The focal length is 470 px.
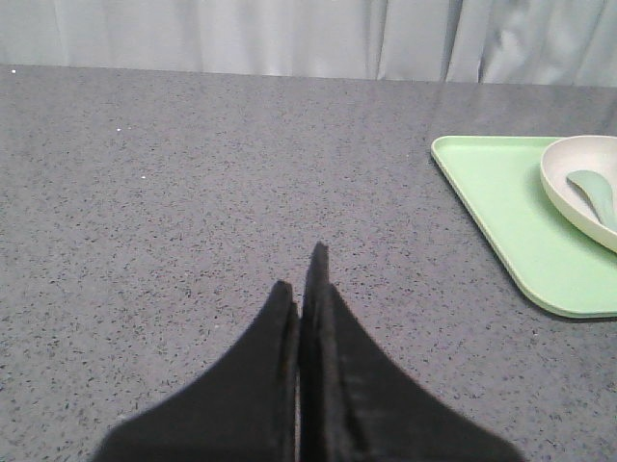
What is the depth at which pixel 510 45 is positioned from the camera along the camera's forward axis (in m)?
0.725

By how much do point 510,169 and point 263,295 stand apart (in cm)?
32.5

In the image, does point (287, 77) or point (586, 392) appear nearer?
point (586, 392)

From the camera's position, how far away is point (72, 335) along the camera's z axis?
0.305 metres

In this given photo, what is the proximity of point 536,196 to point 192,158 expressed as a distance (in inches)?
13.88

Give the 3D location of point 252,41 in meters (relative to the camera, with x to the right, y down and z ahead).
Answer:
(-0.081, -0.238, 0.672)

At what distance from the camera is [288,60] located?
27.31 inches

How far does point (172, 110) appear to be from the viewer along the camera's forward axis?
0.577m

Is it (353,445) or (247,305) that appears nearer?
(353,445)

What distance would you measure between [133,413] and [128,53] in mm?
533

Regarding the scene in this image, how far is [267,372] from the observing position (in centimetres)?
7.7

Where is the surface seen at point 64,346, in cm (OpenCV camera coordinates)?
(-15.3, 8.6, 29.9)

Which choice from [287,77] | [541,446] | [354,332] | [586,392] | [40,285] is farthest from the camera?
[287,77]

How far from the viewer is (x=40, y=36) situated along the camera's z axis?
62.9 centimetres

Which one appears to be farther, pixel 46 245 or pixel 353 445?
pixel 46 245

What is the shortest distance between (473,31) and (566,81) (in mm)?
195

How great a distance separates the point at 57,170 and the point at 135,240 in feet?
0.444

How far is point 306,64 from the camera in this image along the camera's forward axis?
0.701m

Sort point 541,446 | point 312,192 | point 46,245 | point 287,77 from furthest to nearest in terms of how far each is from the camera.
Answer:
point 287,77, point 312,192, point 46,245, point 541,446

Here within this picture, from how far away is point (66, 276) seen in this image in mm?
345

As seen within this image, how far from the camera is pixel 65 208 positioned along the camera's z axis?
40.8 cm

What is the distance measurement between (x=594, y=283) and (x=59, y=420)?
1.280ft

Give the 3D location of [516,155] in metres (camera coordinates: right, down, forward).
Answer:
(0.238, -0.062, 0.548)
